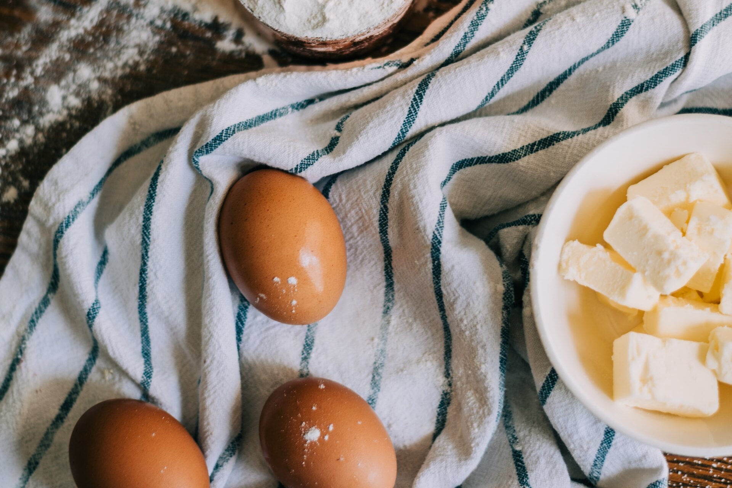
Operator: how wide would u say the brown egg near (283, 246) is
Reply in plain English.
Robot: The brown egg near (283, 246) measures 0.043 m across.
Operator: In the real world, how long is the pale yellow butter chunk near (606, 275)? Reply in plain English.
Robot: The longest visible dimension of the pale yellow butter chunk near (606, 275) is 0.037 m.
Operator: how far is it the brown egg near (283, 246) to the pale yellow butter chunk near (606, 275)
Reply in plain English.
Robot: Measured point to point, the brown egg near (283, 246) and the pale yellow butter chunk near (606, 275) are 0.112 m apart.
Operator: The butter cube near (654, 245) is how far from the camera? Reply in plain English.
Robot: The distance from the camera to the butter cube near (654, 245) is 0.268 m.
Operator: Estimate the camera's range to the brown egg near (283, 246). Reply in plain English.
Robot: The distance from the camera to the brown egg near (283, 246) is 0.279 m.
